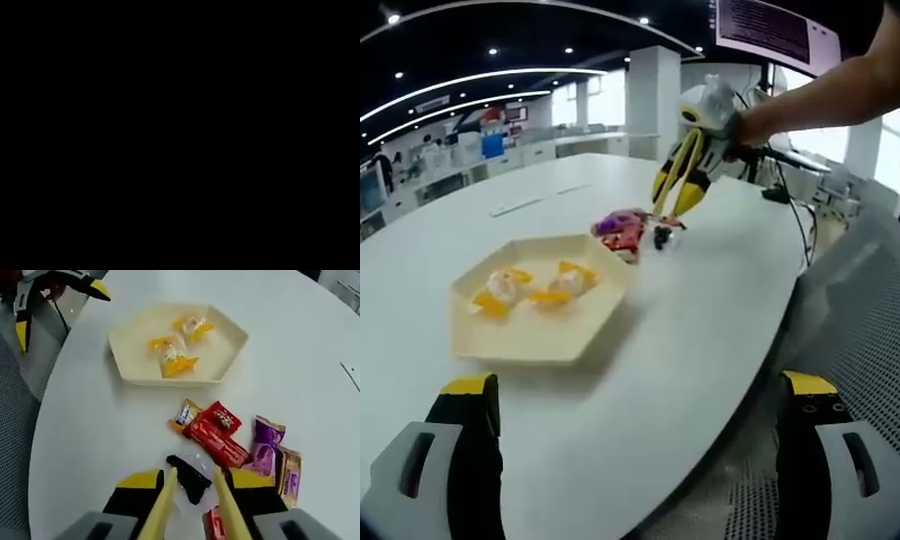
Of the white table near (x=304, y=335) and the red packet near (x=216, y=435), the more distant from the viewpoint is the white table.
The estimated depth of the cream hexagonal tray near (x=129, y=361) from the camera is 26.2 cm.
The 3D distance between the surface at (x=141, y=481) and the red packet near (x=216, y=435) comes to 11.5 cm.
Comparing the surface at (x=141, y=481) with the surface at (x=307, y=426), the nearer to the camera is the surface at (x=141, y=481).
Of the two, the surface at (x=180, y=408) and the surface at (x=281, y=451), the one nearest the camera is the surface at (x=281, y=451).
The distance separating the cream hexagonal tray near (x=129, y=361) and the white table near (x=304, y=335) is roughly 38.3 cm.
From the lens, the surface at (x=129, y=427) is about 21.1 cm away.
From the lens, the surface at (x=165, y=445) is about 20.1 cm away.
